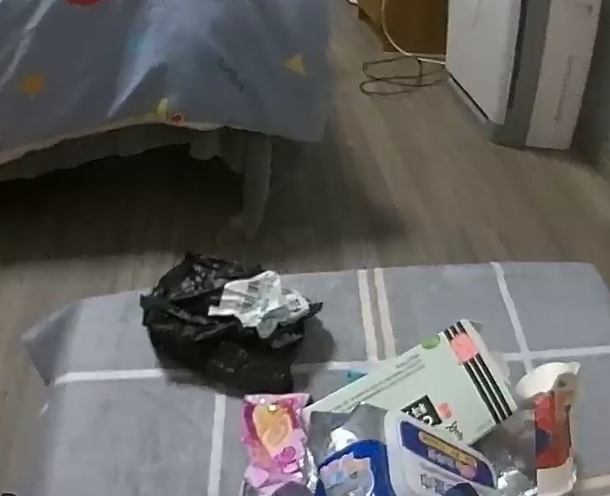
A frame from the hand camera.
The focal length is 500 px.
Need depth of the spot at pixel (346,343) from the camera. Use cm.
Approximately 39.3 centimeters.

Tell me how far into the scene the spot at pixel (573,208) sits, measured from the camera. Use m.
Approximately 0.954 meters.

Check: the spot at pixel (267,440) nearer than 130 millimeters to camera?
No.

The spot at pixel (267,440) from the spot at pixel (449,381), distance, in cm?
Approximately 12.3 centimeters.

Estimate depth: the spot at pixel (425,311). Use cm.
Approximately 41.8 centimeters.

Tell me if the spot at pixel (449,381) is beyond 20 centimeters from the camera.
Yes.

